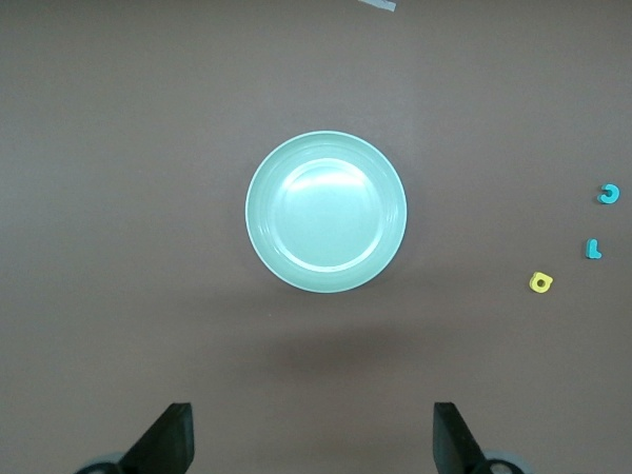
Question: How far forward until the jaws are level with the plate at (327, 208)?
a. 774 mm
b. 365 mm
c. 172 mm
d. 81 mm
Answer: b. 365 mm

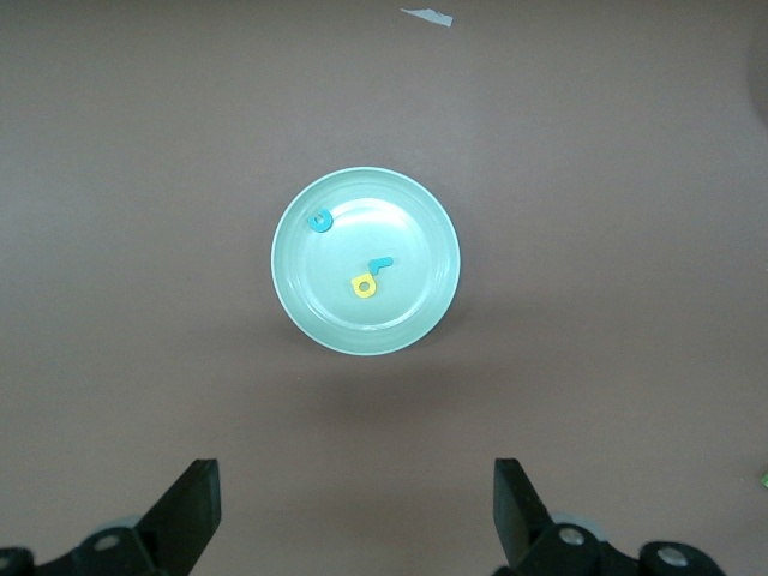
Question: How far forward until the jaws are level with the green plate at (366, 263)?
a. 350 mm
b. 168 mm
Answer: a. 350 mm

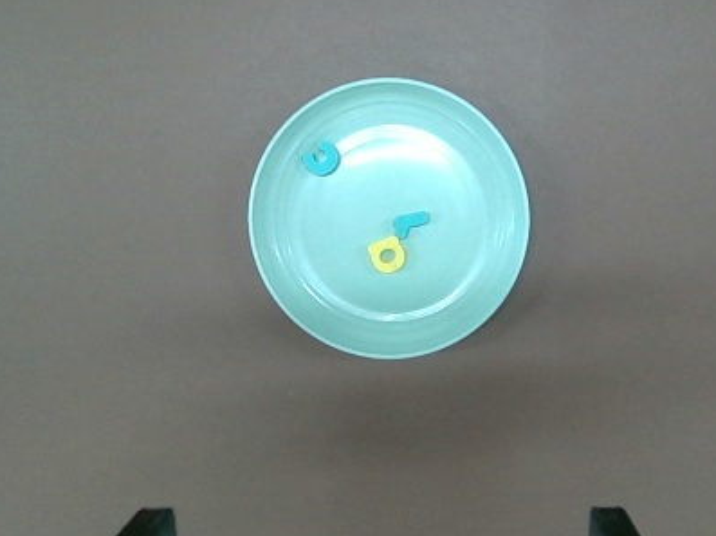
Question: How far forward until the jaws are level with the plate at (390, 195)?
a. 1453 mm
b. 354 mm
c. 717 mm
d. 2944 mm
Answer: b. 354 mm

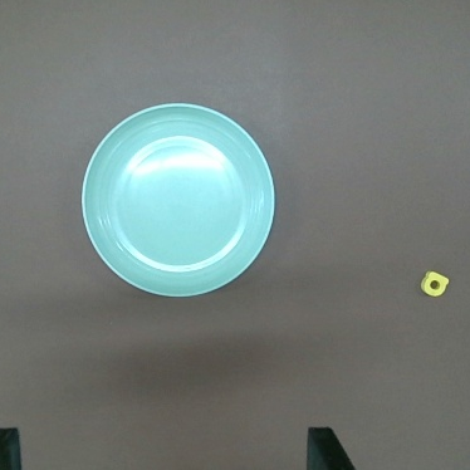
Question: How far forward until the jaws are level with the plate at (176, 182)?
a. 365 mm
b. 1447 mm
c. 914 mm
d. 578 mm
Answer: a. 365 mm

